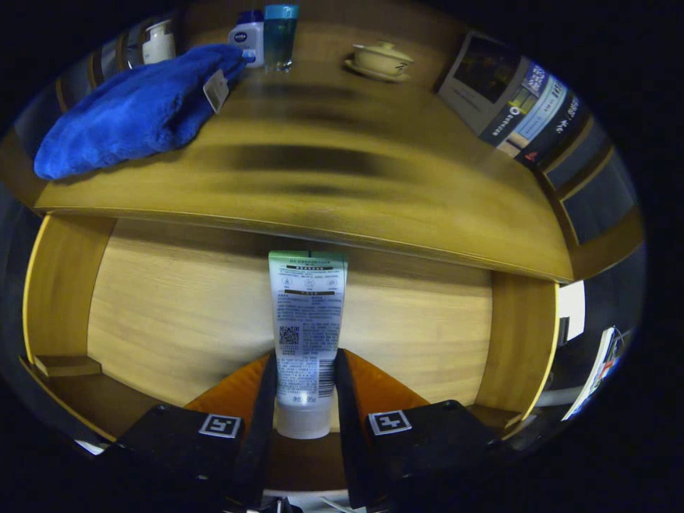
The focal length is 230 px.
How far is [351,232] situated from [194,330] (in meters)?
0.195

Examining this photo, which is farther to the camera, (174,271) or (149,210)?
(174,271)

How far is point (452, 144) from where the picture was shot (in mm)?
179

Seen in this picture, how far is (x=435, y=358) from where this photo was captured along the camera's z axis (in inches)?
9.46

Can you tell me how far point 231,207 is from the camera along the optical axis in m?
0.110

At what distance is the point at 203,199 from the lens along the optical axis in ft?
0.355

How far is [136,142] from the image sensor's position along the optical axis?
0.252 ft

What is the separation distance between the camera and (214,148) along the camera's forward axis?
12.2 centimetres

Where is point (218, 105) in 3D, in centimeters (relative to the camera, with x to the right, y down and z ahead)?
(-9.1, -14.2, 12.9)

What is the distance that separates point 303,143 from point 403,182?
0.071 m

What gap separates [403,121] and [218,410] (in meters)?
0.260

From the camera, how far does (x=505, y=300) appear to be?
0.257 m

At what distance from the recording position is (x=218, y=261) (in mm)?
217

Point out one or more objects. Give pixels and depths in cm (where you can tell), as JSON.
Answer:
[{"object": "saucer", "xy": [379, 75]}, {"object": "blue-green glass bottle", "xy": [279, 35]}, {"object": "wooden countertop", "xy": [343, 178], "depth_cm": 13.1}, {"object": "white jar", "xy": [158, 41]}, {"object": "open wooden drawer", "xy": [172, 313], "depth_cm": 18.8}, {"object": "blue cap", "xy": [251, 16]}]

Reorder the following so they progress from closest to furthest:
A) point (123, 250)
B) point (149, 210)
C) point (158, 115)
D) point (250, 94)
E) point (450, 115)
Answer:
point (158, 115) < point (149, 210) < point (250, 94) < point (123, 250) < point (450, 115)

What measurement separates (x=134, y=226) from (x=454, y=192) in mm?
338

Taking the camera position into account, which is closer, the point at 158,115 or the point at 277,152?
the point at 158,115

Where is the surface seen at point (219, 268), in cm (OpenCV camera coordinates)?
(-12.5, 1.4, 21.5)
